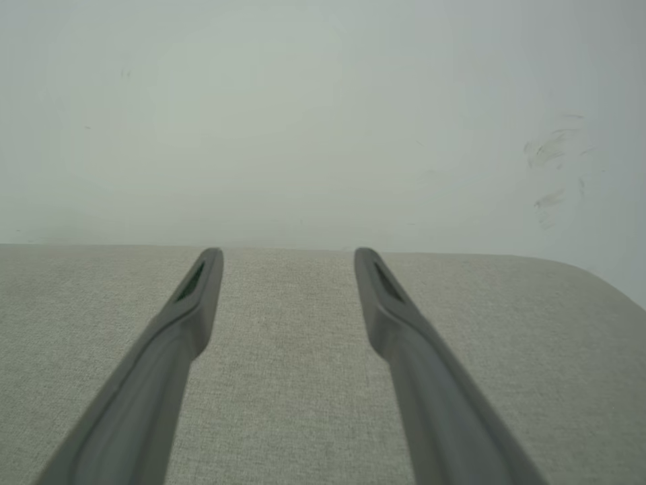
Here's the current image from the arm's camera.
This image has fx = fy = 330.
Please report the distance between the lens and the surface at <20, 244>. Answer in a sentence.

That's 0.491 m.

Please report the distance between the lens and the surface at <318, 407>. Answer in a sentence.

That's 0.233 m.

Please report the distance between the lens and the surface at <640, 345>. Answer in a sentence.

That's 0.317 m.

